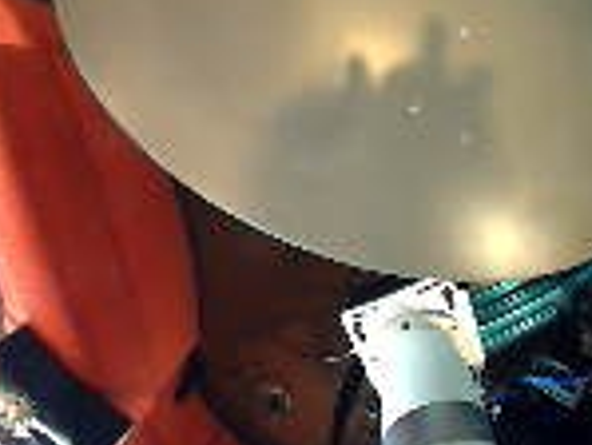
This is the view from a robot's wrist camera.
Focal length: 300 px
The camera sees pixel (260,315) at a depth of 1158 millimeters.
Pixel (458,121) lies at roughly 202 millimeters from the camera.
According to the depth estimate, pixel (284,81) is 212 millimeters from the camera.
